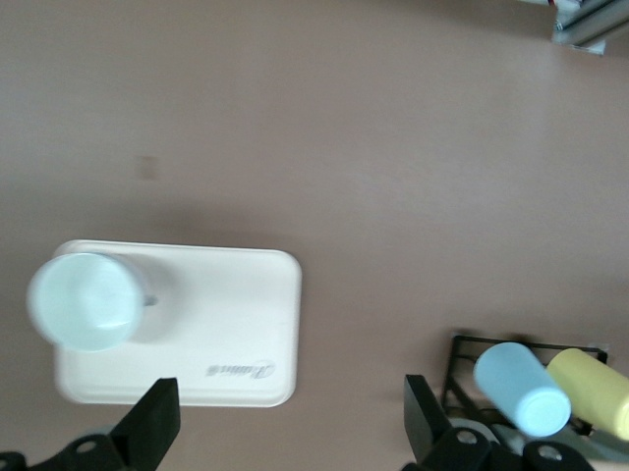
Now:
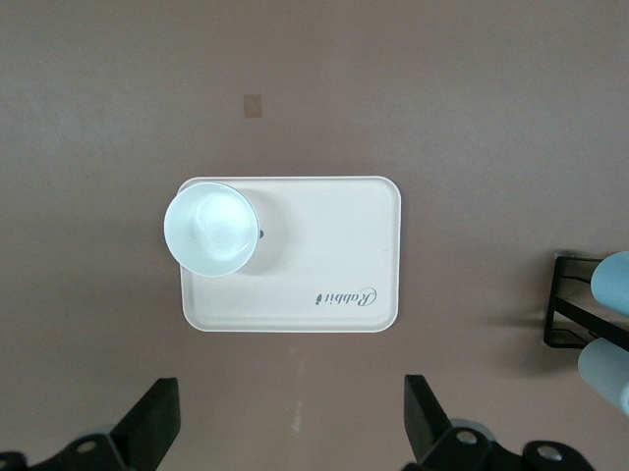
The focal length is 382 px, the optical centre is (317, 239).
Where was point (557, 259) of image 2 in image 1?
[454, 338]
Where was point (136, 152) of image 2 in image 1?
[10, 207]
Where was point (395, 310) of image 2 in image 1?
[292, 384]
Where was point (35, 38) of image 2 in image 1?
out of view
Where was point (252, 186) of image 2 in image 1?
[142, 252]
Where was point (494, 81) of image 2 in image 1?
[398, 161]
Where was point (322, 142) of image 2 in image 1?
[220, 210]
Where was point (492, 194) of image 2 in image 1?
[393, 272]
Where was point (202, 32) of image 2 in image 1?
[93, 85]
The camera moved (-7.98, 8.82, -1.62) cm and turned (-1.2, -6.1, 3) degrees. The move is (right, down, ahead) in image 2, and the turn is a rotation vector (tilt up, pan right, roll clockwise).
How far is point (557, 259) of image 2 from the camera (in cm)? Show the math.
In image 1: (454, 338)
Lens distortion: small
With the camera's turn undone = (454, 338) rotated by (1.2, 6.1, -3) degrees = (506, 325)
Shift in y = 325 - 259 = 66 px
Pixels from centre = 325 - 239 = 86 px
Depth = (focal length * move down - pixels from centre * move ahead) / shift = (382 * 8.82 - 86 * (-1.62)) / 66 = (3369.24 - (-139.32)) / 66 = 3508.56 / 66 = 53.2 cm
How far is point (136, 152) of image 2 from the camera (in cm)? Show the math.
In image 1: (10, 207)
Lens distortion: small
With the camera's turn undone = (10, 207) rotated by (1.2, 6.1, -3) degrees = (70, 216)
Shift in x = 70 - 136 = -66 px
Pixels from centre = 70 - 317 = -247 px
Depth = (focal length * move right - pixels from centre * move ahead) / shift = (382 * (-7.98) - (-247) * (-1.62)) / (-66) = (-3048.36 - 400.14) / (-66) = -3448.5 / (-66) = 52.2 cm
